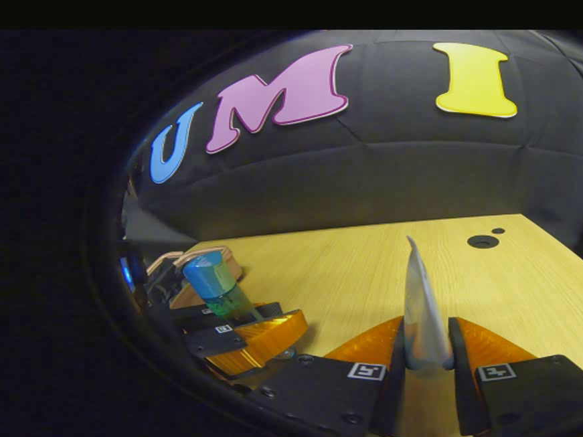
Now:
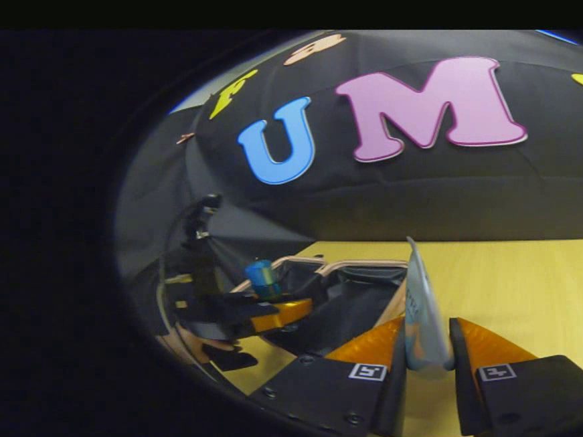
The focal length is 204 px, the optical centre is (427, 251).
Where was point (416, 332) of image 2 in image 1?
on the gripper
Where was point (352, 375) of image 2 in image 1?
on the gripper
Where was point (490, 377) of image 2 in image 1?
on the gripper
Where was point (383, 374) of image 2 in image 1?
on the gripper
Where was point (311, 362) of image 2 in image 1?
on the gripper
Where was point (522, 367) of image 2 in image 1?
on the gripper
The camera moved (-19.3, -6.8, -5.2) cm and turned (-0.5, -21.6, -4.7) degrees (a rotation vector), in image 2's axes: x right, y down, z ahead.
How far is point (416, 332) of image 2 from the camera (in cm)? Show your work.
In image 1: it moves with the camera, so can't triangulate
Depth ≈ 10.6 cm
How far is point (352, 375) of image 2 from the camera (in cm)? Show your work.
In image 1: it moves with the camera, so can't triangulate
Depth ≈ 6.0 cm
